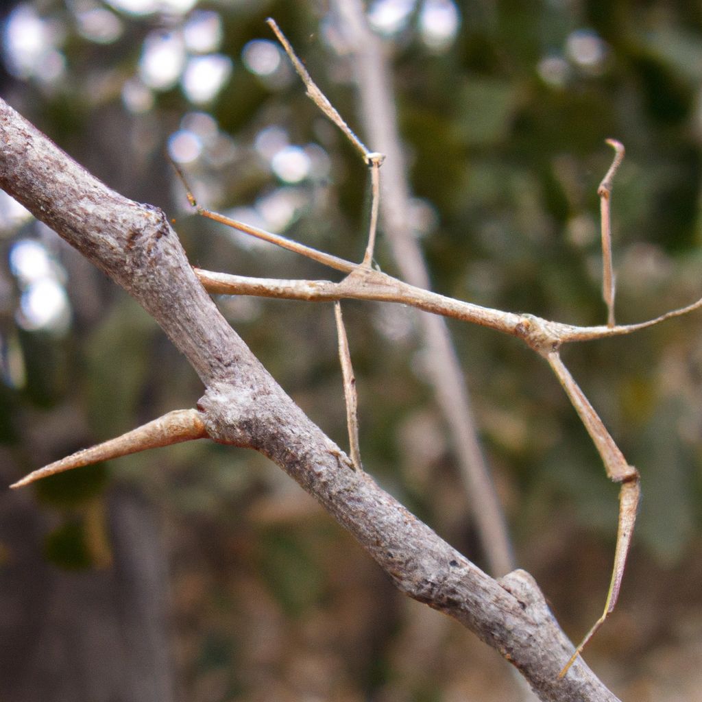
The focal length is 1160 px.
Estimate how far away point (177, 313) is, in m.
0.146
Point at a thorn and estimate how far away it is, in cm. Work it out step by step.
Position in the image: (129, 443)
Edges: (9, 487), (201, 419)
Apparent span = √((201 - 9)² + (487 - 419)²) = 204 px
Physical span ≈ 2.5 cm
Depth = focal length × physical span / apparent span = 1160 × 2.5 / 204 = 14.2 cm
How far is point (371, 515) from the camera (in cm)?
14.7
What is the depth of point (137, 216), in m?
0.146
